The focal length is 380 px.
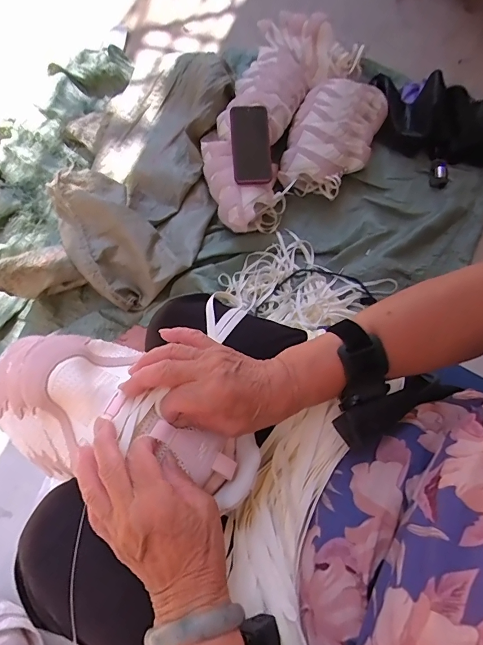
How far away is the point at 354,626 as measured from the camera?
263 mm

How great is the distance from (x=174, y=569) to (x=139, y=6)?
1524 mm

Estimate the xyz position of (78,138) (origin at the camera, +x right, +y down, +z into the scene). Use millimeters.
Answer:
(-408, -459, 946)

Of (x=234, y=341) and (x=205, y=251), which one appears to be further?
(x=205, y=251)

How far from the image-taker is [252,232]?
909mm

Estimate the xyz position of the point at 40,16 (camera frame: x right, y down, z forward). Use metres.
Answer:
(-0.903, -1.375, 1.706)

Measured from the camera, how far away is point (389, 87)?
3.519 feet

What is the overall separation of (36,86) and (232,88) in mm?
569

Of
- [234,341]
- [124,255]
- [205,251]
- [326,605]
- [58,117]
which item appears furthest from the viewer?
[58,117]

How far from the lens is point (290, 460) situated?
1.198 ft

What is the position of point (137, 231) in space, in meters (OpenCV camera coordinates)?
(-0.208, -0.183, 0.762)

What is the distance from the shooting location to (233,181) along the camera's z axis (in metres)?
0.817

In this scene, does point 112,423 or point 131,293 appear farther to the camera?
point 131,293

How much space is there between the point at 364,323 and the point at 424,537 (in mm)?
156

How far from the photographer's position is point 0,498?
718 millimetres

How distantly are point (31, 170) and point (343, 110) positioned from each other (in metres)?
0.782

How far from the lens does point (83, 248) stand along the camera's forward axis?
74.9cm

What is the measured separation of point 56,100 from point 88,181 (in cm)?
41.7

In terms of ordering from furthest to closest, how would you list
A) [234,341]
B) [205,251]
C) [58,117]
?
1. [58,117]
2. [205,251]
3. [234,341]

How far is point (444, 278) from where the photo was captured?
12.54 inches

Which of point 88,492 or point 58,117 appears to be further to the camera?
point 58,117

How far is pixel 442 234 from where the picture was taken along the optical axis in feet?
2.925

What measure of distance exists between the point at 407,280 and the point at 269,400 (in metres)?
0.702
